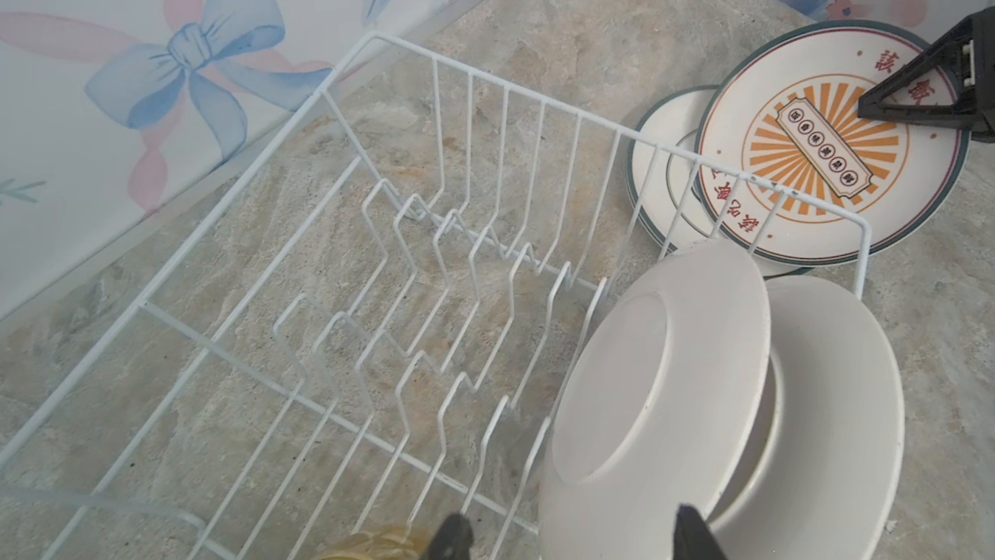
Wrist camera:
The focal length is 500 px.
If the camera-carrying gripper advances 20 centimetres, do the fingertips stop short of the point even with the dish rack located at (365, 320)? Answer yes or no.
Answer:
yes
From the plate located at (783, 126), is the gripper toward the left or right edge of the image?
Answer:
left
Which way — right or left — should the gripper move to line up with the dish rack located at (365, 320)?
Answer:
left
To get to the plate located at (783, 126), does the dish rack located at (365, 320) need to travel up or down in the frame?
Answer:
up
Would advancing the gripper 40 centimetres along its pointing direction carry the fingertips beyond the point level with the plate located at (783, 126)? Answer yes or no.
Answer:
yes
